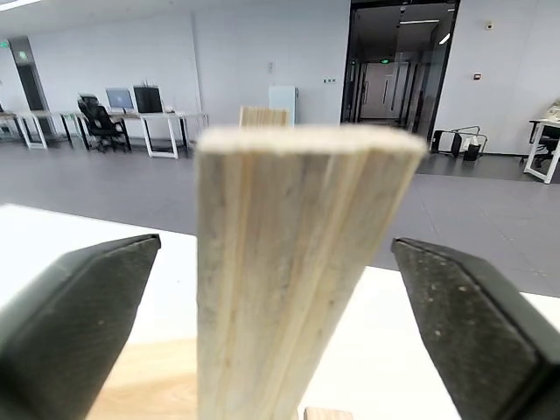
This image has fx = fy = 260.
1. Between point (x=261, y=330) and point (x=349, y=241), what's the distance?
(A) 1.6 inches
(B) 3.2 inches
A
2. What's the straight distance from point (x=443, y=308) over to point (x=130, y=241)?
(A) 3.8 inches
(B) 7.4 inches
A
3. What's the depth of point (x=109, y=348) in this frame?
(A) 1.5 inches
(B) 3.1 inches
B
4. Give me the direct distance from point (x=109, y=348) to point (x=333, y=289).
(A) 2.7 inches
(B) 0.6 inches
(C) 1.3 inches
A
5. Compare the depth of point (x=497, y=400) and point (x=261, y=330). Which is farther?
(A) point (x=497, y=400)
(B) point (x=261, y=330)
B
6. In this picture, how far from the camera is point (x=333, y=289)?
(A) 6.8 inches
(B) 14.7 inches
(C) 3.1 inches
C
